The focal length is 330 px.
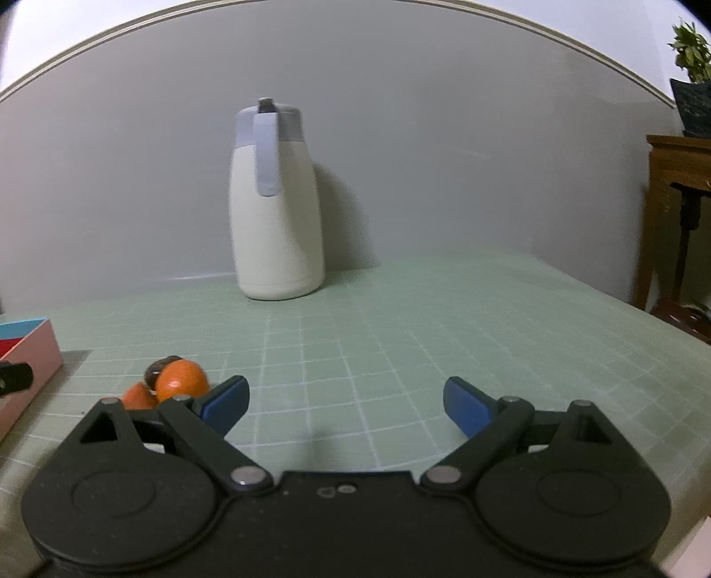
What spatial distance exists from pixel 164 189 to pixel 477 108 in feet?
1.95

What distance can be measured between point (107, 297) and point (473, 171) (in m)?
0.76

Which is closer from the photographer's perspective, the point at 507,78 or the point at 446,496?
the point at 446,496

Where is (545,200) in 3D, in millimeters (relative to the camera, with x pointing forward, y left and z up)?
(597, -421, 218)

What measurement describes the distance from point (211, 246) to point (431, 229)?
397 millimetres

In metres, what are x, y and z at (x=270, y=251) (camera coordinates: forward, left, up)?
(0.420, 0.101, 0.066)

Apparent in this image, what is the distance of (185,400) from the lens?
0.09m

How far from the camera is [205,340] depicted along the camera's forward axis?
34.3cm

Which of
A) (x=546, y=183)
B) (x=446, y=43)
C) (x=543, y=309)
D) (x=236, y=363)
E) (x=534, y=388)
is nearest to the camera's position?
(x=534, y=388)

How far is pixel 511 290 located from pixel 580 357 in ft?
0.66

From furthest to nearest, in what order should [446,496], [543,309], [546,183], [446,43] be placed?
1. [546,183]
2. [446,43]
3. [543,309]
4. [446,496]

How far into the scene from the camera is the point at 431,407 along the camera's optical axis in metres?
0.23

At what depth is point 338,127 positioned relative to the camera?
0.51m

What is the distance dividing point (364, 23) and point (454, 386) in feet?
2.05

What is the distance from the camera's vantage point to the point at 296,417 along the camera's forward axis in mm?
224

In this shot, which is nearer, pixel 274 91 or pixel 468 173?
pixel 274 91

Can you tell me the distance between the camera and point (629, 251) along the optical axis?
679 millimetres

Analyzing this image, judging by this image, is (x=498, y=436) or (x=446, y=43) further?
(x=446, y=43)

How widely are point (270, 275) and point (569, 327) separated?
1.247ft

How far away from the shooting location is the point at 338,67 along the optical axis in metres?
0.47

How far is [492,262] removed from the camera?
1.935ft

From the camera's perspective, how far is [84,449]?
0.169 feet

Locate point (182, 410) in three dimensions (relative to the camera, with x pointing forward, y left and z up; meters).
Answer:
(0.082, 0.047, -0.030)
